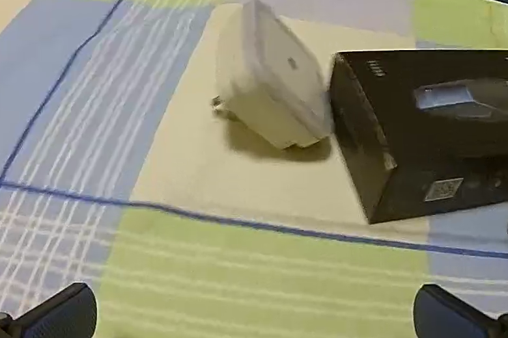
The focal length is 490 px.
- Can you estimate how wide the white adapter at (270, 80) actually is?
A: 104 millimeters
B: 70 millimeters
- B
- Find the depth of the white adapter at (270, 80).
A: 211 millimeters
B: 100 millimeters
- A
- How distant is the black box at (437, 130) from the white adapter at (270, 80)?
A: 79 millimeters
B: 129 millimeters
- A
